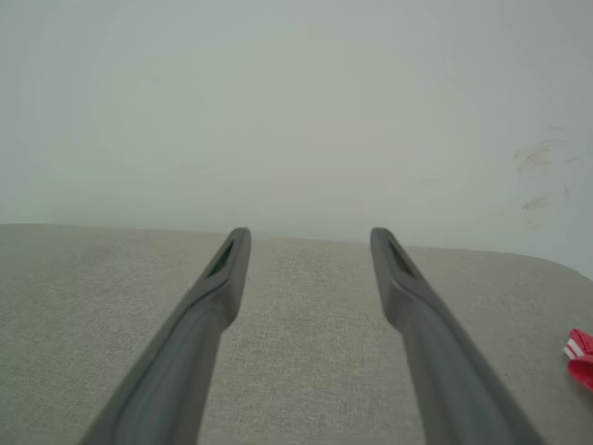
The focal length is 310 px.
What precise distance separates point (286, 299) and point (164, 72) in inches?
20.74

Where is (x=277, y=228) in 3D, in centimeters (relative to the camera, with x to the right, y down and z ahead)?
(-4.5, 1.3, 68.7)

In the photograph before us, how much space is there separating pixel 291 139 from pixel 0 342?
50.4 centimetres

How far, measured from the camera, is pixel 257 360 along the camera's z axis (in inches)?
10.36

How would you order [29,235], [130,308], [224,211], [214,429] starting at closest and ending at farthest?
1. [214,429]
2. [130,308]
3. [29,235]
4. [224,211]

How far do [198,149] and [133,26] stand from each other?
256 mm

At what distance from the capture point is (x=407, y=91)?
0.529 m

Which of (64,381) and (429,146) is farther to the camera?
(429,146)

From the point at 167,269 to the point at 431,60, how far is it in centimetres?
53.3

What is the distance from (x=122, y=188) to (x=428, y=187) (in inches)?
27.03

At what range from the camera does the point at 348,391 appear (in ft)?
0.777

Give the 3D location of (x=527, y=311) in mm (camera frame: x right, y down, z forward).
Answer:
(252, 97, 318)

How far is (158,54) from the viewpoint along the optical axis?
584 mm

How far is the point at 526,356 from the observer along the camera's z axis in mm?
264

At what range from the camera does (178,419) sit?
57 millimetres

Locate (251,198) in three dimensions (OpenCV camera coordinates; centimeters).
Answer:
(-10.0, -5.4, 66.9)

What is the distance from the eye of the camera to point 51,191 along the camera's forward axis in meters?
0.769

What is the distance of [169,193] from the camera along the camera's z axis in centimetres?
70.3

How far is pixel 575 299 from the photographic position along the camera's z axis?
1.123ft

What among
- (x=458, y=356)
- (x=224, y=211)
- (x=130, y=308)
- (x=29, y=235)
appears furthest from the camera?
(x=224, y=211)

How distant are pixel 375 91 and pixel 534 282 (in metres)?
0.391

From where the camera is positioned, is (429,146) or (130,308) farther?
(429,146)
